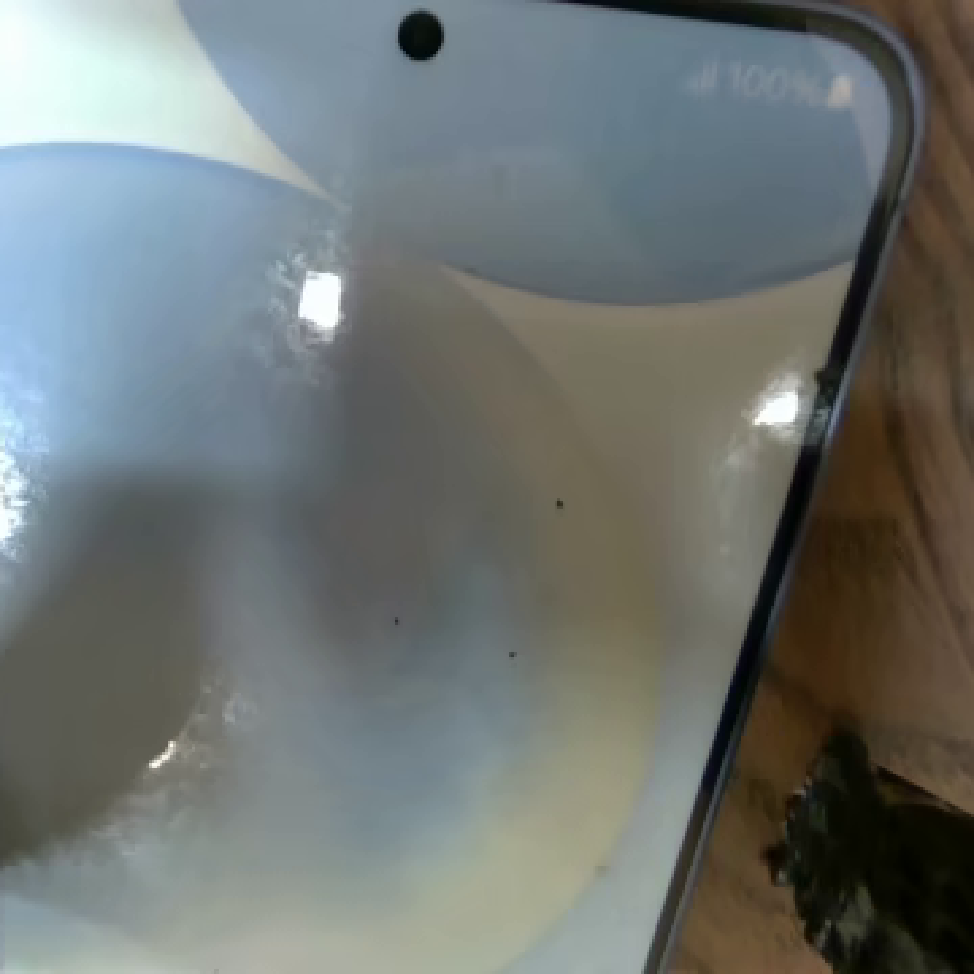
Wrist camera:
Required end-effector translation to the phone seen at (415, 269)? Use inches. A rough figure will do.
0 in right, 2 in up, 0 in forward
